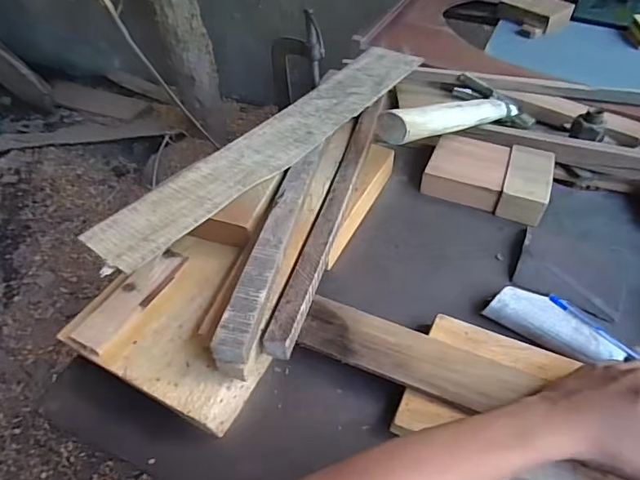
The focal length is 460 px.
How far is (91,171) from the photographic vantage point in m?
1.566

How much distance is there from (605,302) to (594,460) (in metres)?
0.191

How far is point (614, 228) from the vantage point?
52.8 cm

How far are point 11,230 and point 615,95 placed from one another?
5.204 ft

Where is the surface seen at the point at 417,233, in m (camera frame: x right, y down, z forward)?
(0.111, -0.008, 0.520)

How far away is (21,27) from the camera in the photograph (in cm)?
180.4

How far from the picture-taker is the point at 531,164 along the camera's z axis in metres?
0.545

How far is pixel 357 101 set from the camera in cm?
54.5

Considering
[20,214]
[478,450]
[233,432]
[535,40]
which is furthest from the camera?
[20,214]

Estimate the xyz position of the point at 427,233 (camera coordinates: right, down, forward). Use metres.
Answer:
(0.122, -0.007, 0.520)

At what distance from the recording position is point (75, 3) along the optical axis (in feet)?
5.546

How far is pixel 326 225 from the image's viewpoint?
17.33 inches

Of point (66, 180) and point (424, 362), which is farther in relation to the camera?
point (66, 180)

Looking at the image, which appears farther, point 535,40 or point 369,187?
point 535,40

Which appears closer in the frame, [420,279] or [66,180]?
[420,279]

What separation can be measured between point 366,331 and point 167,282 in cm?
18.6

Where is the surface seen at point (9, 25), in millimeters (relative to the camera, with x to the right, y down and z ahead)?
(-1225, -845, 1803)

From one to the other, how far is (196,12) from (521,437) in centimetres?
134.0

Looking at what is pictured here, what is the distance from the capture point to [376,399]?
0.379 m

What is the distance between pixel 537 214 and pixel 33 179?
63.12 inches

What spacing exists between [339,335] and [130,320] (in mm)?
179

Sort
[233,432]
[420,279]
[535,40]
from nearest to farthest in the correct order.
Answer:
[233,432]
[420,279]
[535,40]

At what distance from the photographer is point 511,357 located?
38.9 centimetres
